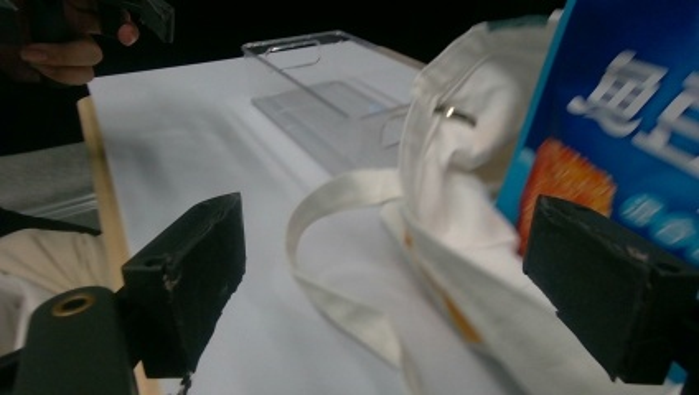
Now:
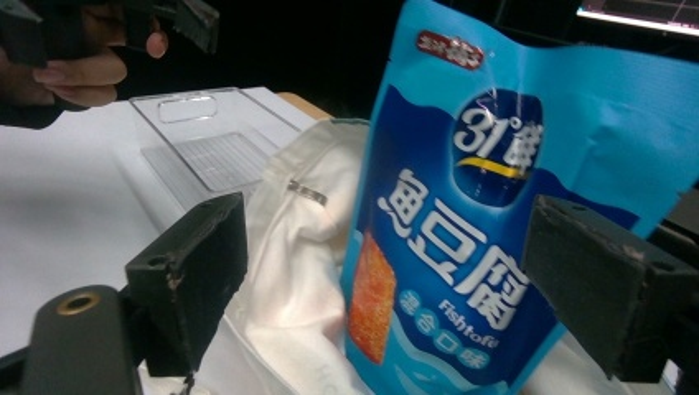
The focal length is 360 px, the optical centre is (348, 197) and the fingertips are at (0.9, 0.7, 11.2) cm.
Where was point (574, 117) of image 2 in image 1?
out of view
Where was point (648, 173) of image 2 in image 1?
out of view
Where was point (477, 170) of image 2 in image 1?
out of view
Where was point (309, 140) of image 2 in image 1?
[458, 54]
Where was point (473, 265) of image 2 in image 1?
out of view
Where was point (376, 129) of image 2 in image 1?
[573, 14]
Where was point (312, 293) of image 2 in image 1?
[477, 219]
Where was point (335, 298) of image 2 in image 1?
[503, 225]
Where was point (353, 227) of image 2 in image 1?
[519, 147]
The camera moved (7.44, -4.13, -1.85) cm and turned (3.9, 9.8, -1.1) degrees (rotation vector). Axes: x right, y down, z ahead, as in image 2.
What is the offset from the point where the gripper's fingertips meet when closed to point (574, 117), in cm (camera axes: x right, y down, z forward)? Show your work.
Match in image 1: out of view, so can't triangulate
Depth by eye ≈ 14.7 cm
Right of the camera = (x − centre x) × depth / focal length = (574 − 348) × 14.7 / 360 = 9.2 cm
Down from the camera = (y − centre y) × depth / focal length = (117 − 197) × 14.7 / 360 = -3.3 cm
Offset = (right, down, depth) − fingertips = (9.2, -3.3, 14.7) − (0.9, 0.7, 11.2) = (8.3, -4.0, 3.5) cm
Would closing now pinch that exact spot? no
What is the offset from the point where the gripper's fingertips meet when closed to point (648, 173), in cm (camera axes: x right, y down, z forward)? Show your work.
Match in image 1: out of view, so can't triangulate
Depth by eye ≈ 12.6 cm
Right of the camera = (x − centre x) × depth / focal length = (648 − 348) × 12.6 / 360 = 10.5 cm
Down from the camera = (y − centre y) × depth / focal length = (173 − 197) × 12.6 / 360 = -0.8 cm
Offset = (right, down, depth) − fingertips = (10.5, -0.8, 12.6) − (0.9, 0.7, 11.2) = (9.6, -1.5, 1.4) cm
Would closing now pinch that exact spot? no
